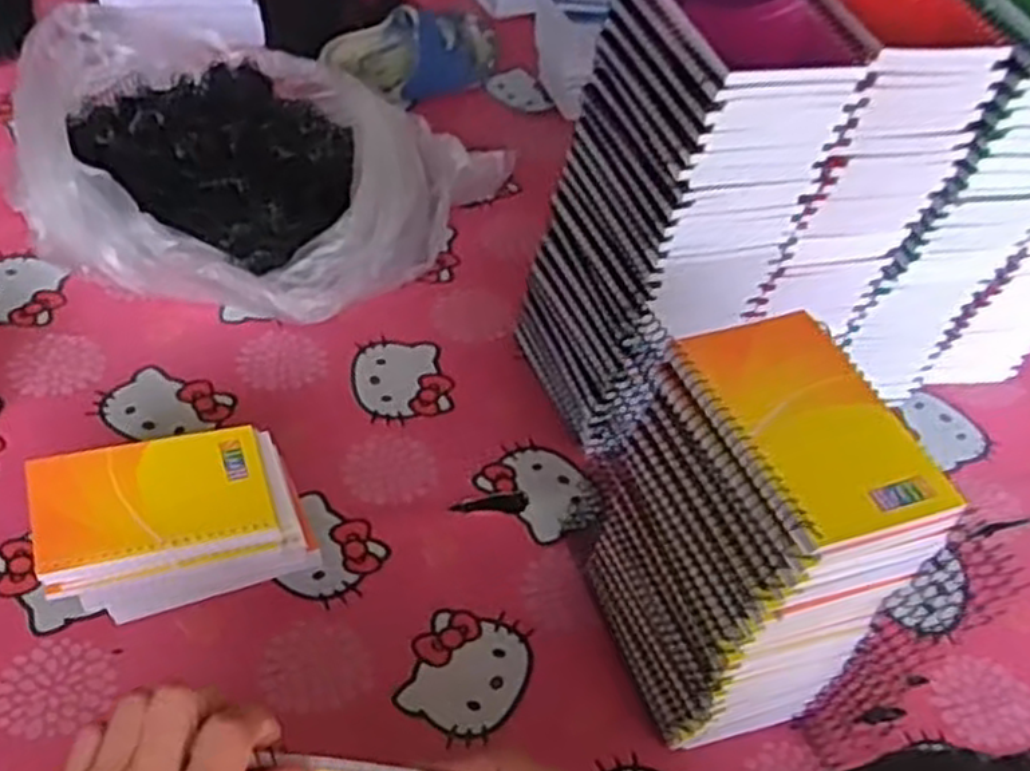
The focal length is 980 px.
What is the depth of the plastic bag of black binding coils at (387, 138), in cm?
78.0
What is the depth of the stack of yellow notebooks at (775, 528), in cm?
52.6
